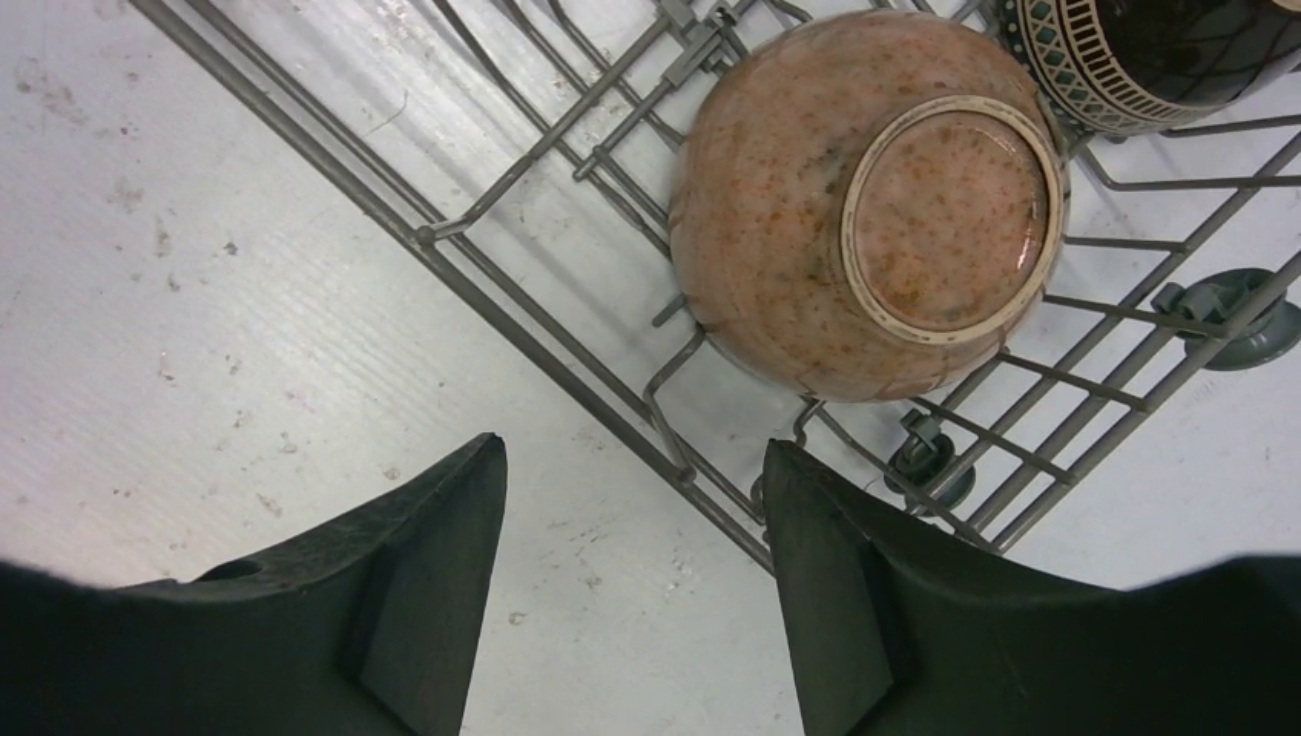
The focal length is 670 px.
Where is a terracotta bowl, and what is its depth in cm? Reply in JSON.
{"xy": [869, 206], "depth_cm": 17.5}
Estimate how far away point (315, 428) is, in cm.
23.9
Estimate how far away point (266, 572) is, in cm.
7.3
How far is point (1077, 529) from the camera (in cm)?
30.6
